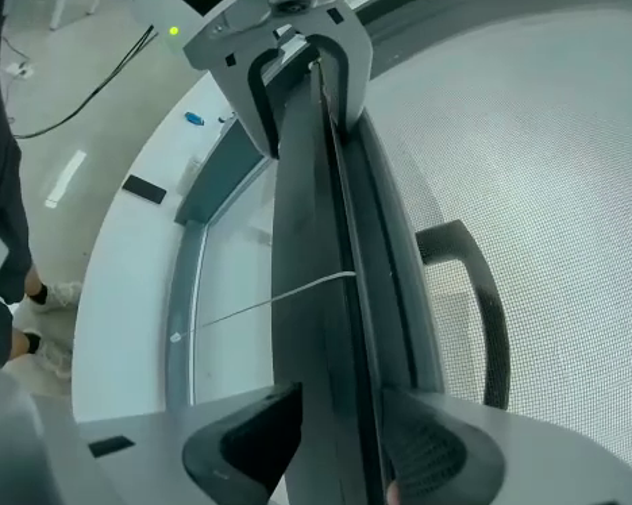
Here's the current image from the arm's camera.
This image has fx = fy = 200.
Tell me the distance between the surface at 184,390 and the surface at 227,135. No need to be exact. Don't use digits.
Twenty-eight inches

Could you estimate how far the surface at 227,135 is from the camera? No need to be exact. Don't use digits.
Nineteen inches

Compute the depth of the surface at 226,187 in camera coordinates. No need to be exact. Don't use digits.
Twenty-four inches

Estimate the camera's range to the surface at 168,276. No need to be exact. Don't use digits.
Twenty-five inches

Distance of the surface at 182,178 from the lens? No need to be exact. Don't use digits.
Thirty inches

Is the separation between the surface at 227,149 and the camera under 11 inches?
Nope

